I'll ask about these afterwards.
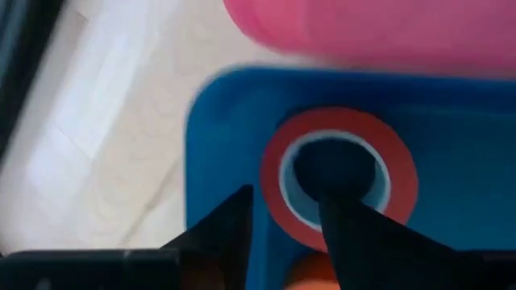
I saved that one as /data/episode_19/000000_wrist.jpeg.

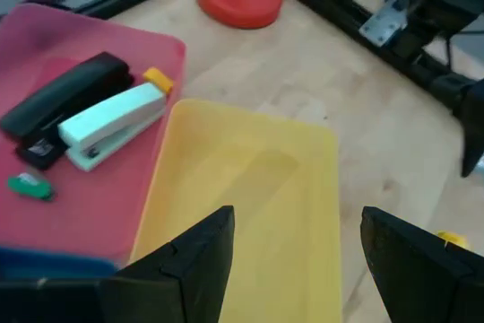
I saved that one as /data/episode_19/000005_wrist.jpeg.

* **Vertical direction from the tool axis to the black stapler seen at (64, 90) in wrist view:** up
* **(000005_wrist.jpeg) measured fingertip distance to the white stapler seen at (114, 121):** 26.2 cm
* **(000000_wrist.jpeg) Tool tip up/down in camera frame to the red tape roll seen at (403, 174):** up
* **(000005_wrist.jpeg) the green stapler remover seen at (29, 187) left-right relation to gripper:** left
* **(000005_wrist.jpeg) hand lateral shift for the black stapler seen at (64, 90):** left: 22.2 cm
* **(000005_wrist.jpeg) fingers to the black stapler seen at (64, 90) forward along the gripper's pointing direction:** 20.9 cm
